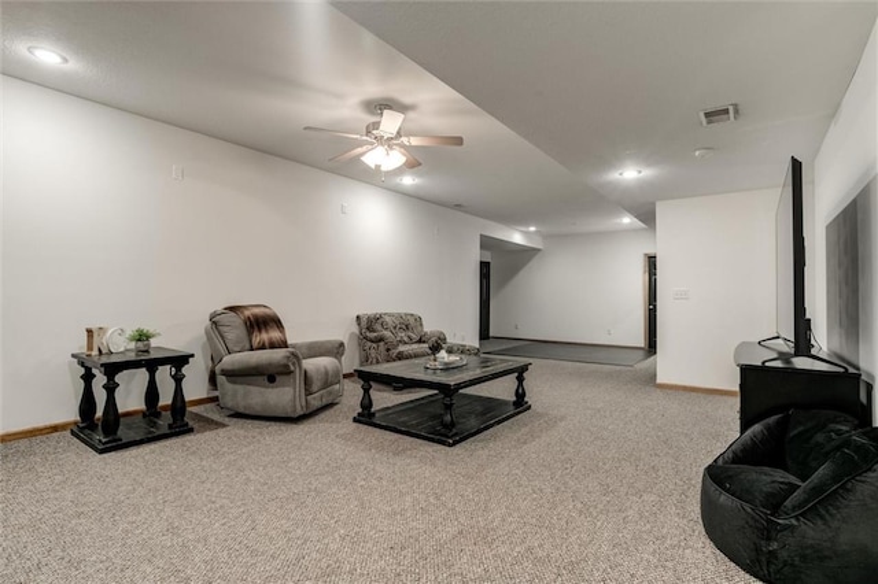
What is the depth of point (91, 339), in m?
3.33
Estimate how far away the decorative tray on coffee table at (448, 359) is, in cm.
395.5
